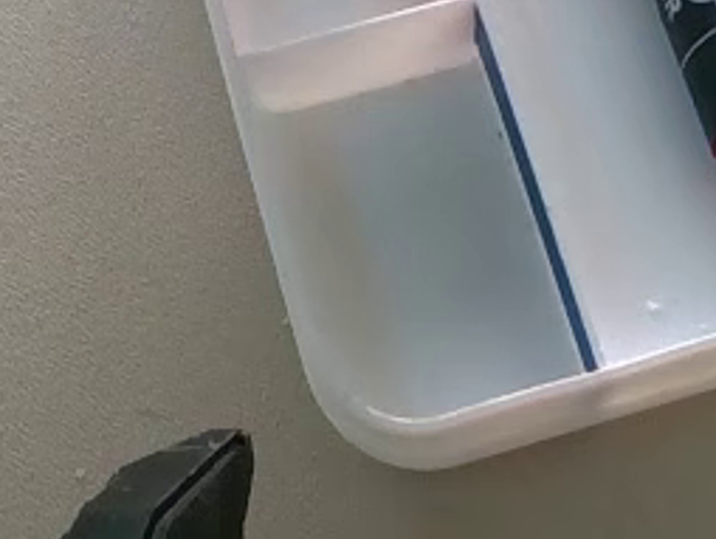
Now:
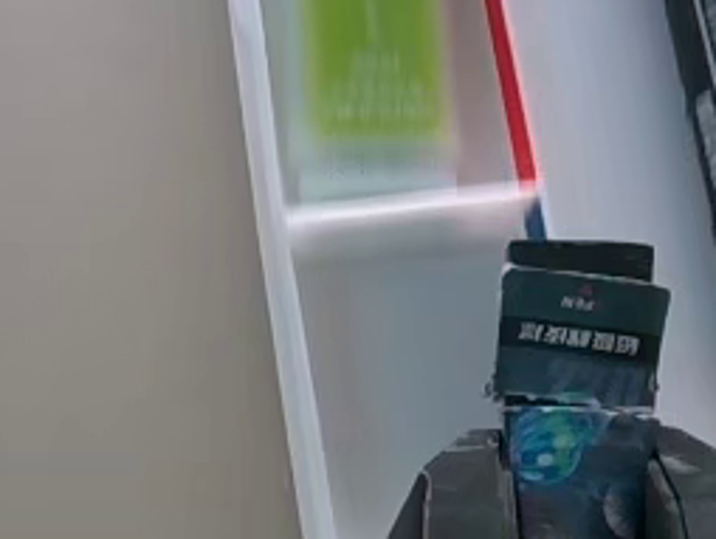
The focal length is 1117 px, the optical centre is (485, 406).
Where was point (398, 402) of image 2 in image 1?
[380, 229]
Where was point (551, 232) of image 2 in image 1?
[501, 45]
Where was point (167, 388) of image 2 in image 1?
[167, 251]
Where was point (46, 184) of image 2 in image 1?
[41, 93]
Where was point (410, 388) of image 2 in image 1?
[389, 214]
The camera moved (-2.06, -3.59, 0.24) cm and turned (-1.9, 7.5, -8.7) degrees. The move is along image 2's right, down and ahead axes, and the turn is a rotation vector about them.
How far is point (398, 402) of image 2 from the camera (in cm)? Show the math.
In image 1: (380, 229)
Lens distortion: small
With the camera's turn undone = (380, 229) rotated by (1.9, -7.5, 8.7) degrees = (261, 162)
Shift in y = 162 - 402 = -240 px
Pixels from centre = 162 - 406 = -244 px
Depth = (focal length * move down - pixels from centre * move ahead) / shift = (1117 * (-3.59) - (-244) * 0.24) / (-240) = (-4010.03 - (-58.56)) / (-240) = -3951.47 / (-240) = 16.5 cm
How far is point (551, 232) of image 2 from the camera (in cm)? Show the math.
In image 1: (501, 45)
Lens distortion: small
With the camera's turn undone = (501, 45) rotated by (1.9, -7.5, 8.7) degrees = (412, -2)
Shift in y = -2 - 232 = -234 px
Pixels from centre = -2 - 406 = -408 px
Depth = (focal length * move down - pixels from centre * move ahead) / shift = (1117 * (-3.59) - (-408) * 0.24) / (-234) = (-4010.03 - (-97.92)) / (-234) = -3912.11 / (-234) = 16.7 cm
